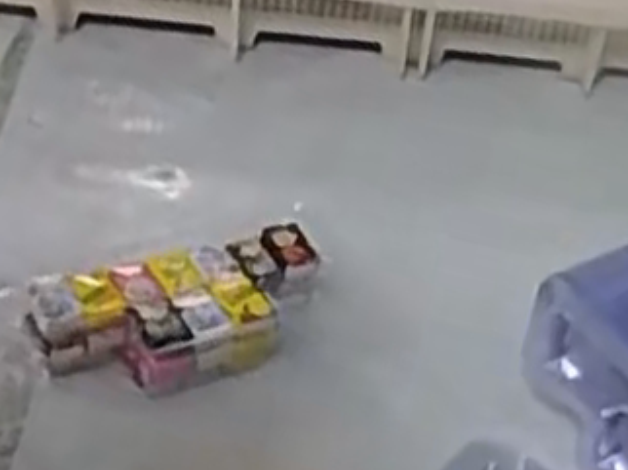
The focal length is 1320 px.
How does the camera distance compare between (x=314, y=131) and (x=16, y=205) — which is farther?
(x=314, y=131)

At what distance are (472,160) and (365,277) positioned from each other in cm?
12.8

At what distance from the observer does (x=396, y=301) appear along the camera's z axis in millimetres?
582

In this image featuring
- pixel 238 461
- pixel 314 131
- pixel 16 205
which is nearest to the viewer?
pixel 238 461

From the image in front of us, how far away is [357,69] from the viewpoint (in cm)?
75.7

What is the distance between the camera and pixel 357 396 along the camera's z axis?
53.3cm

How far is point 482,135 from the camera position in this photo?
71.6 centimetres

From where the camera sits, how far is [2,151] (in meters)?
0.661

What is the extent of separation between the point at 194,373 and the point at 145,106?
0.798 feet

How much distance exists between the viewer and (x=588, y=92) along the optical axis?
29.54 inches

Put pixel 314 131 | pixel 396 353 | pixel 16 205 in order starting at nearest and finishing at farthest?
1. pixel 396 353
2. pixel 16 205
3. pixel 314 131

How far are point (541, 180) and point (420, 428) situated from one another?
206 millimetres

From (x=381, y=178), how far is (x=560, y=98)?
13.4 centimetres

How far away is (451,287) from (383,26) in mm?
190

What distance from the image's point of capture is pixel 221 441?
0.509m

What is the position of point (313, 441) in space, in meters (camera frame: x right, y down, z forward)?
(0.000, 0.078, 0.510)

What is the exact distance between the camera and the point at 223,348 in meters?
0.527

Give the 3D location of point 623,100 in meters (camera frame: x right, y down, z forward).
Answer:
(0.180, -0.078, 0.759)

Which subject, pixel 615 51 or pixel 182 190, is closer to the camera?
pixel 182 190

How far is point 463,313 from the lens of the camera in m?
0.580

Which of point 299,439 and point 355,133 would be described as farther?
point 355,133

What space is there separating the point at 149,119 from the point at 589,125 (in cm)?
24.5

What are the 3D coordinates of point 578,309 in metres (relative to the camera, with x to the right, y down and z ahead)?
(0.097, 0.027, 0.484)
